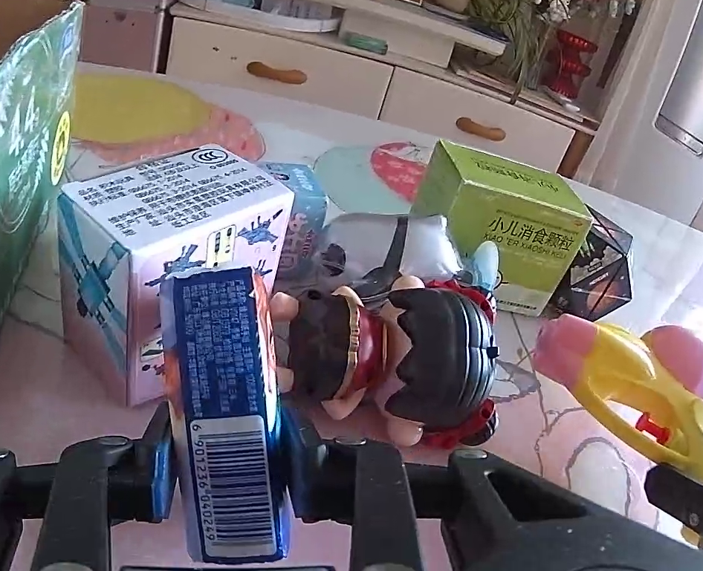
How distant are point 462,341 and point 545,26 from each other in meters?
1.39

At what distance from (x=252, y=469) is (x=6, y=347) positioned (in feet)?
0.41

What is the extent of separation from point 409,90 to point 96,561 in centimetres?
131.4

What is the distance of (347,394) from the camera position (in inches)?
7.06

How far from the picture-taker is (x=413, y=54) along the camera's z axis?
1.25 meters

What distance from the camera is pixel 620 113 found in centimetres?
129.6

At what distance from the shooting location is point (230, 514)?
10.2cm

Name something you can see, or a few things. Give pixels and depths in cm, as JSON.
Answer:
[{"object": "small blue carton", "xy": [227, 407], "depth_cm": 10.2}]

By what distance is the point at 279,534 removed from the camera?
10.4 centimetres

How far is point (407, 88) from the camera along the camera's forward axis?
4.121ft

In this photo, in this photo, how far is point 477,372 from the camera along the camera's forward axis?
0.18m

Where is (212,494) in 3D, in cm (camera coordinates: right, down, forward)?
(-2.6, 4.2, 10.2)

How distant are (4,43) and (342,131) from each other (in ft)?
0.84

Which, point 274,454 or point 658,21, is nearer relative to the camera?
point 274,454

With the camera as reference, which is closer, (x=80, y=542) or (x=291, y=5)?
(x=80, y=542)

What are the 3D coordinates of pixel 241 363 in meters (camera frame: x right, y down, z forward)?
(-0.021, 0.015, 0.104)

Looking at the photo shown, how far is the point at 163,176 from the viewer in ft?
0.52

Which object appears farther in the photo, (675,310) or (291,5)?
(291,5)
